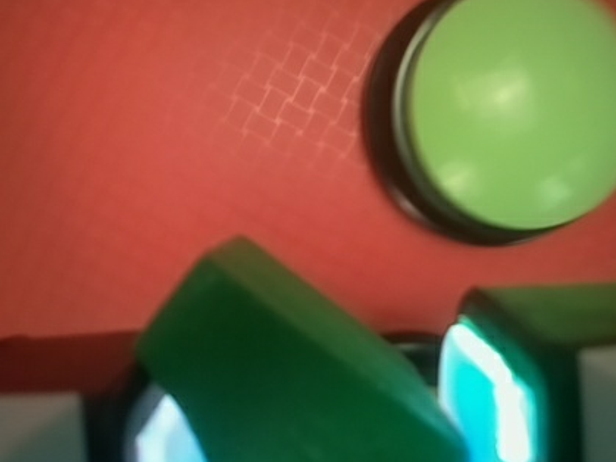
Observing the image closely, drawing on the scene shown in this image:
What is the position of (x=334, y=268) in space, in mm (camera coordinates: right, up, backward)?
(9, -13, -167)

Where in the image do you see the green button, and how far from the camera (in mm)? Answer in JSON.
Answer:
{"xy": [524, 102], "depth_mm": 122}

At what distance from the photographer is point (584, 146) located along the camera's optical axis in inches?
4.93

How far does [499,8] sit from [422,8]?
0.082ft

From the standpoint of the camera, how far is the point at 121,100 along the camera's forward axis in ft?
0.509

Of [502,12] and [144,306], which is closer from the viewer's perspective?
[502,12]

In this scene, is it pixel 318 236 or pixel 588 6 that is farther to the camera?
pixel 318 236

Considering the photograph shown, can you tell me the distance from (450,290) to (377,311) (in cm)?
2.7

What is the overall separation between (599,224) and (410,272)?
71mm

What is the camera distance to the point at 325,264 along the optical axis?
166mm

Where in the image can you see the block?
[300,396]

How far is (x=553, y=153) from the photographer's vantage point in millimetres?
125

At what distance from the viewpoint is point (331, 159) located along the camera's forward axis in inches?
6.32

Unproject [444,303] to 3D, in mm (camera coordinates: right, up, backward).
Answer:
(48, -26, -170)

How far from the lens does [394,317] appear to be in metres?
0.170

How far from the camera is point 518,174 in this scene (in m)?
0.126

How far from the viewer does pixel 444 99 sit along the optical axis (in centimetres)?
12.2

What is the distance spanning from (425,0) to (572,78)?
4.8 cm
